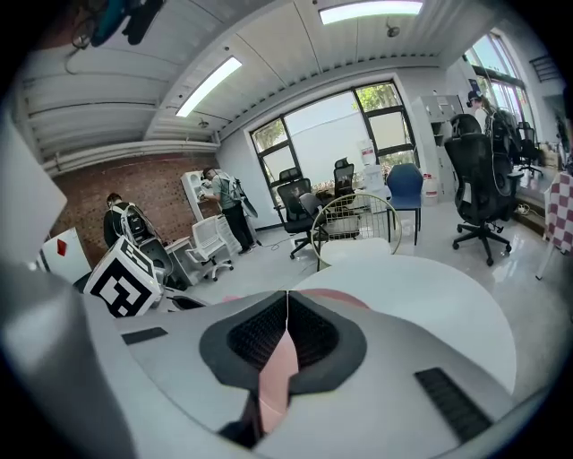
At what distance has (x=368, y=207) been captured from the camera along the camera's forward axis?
236.8 centimetres

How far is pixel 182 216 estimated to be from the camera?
2361mm

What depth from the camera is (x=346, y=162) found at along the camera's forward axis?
7.257 feet

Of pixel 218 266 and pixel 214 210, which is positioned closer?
pixel 218 266

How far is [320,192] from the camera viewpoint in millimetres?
2566

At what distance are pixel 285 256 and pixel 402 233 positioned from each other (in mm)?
1596

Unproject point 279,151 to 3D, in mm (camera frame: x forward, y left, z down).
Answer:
(3021, 199, -1752)

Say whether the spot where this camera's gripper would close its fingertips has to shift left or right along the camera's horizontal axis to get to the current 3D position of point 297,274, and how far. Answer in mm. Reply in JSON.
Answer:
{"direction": "right", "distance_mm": 114}

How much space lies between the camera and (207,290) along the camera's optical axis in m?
1.648

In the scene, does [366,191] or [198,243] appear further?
[366,191]

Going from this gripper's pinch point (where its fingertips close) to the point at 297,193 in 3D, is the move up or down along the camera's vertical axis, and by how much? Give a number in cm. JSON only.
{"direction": "up", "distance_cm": 50.7}

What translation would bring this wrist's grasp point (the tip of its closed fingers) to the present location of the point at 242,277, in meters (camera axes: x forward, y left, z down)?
(1.624, 0.622, 0.680)

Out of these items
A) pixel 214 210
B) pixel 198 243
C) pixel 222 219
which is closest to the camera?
pixel 198 243

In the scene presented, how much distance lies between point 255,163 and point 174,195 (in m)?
1.935

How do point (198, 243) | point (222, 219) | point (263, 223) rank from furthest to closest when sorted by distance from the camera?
point (263, 223), point (222, 219), point (198, 243)

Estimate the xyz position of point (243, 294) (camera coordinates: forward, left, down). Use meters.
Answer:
(1.395, 0.511, 0.801)

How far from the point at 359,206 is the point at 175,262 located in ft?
11.088

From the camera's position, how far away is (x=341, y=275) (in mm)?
346

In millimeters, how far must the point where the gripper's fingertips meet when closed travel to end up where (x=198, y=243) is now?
1995

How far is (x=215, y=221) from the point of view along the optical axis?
6.320 ft

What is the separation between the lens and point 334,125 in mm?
2384

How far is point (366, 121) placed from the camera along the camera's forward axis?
6.873ft

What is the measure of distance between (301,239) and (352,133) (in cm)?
239.1

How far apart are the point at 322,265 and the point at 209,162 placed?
3543 millimetres

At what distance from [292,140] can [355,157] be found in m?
1.448

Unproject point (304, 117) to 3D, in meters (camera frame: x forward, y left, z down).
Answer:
(2.515, -0.367, -2.325)

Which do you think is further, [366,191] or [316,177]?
[316,177]
